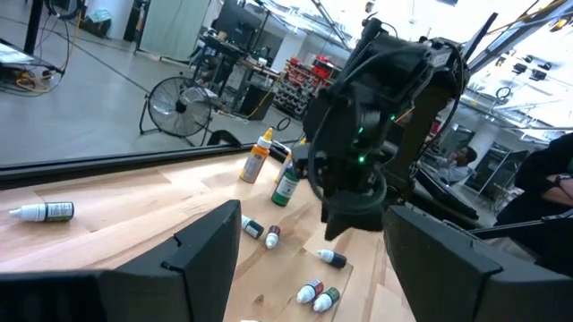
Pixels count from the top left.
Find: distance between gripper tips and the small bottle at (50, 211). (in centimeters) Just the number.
32.1
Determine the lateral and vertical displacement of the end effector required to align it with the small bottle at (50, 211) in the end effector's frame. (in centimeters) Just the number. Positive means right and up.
[-25.8, -9.2]
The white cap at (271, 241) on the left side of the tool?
yes
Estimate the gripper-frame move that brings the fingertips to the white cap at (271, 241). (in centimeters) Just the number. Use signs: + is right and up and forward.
[-3.7, -19.8, 26.6]
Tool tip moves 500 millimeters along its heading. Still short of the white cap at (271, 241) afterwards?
no
